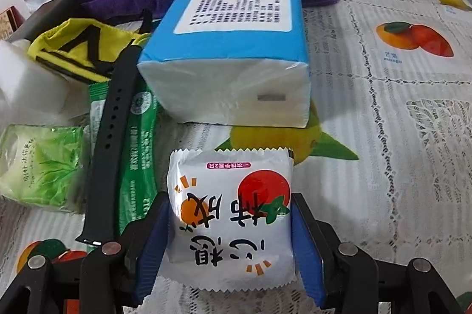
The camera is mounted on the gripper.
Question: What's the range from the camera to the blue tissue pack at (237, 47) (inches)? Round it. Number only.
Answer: 5

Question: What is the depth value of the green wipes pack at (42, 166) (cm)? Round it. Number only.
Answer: 13

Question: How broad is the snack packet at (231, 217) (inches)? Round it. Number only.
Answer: 2

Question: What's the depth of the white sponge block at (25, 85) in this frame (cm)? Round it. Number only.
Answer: 14

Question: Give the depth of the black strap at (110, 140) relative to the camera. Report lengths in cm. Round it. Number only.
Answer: 14

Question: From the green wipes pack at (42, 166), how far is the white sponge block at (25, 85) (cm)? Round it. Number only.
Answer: 6

